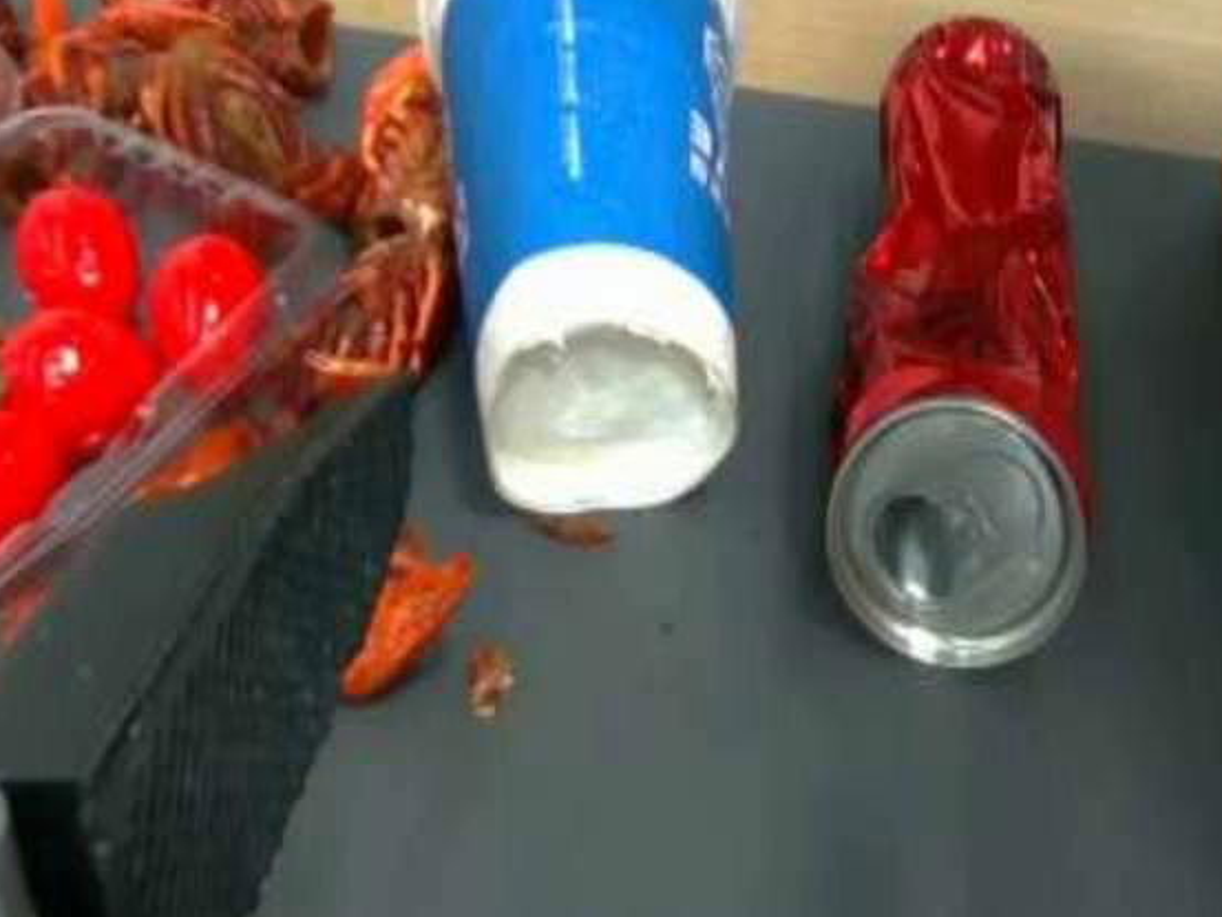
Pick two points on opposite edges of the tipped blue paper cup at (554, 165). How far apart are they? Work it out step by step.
True size ≈ 6.6 cm
Edges: (451, 165), (728, 165)
Apparent size = 728 - 451 = 277 px
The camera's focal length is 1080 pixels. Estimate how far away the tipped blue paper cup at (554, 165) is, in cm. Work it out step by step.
Distance from the camera = focal length * true size / apparent size = 1080 * 6.6 / 277 = 25.7 cm
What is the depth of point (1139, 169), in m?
0.369
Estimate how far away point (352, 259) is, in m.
0.297
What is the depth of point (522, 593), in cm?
24.2
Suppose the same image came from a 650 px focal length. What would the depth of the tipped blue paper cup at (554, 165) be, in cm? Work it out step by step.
Distance from the camera = focal length * true size / apparent size = 650 * 6.6 / 277 = 15.5 cm
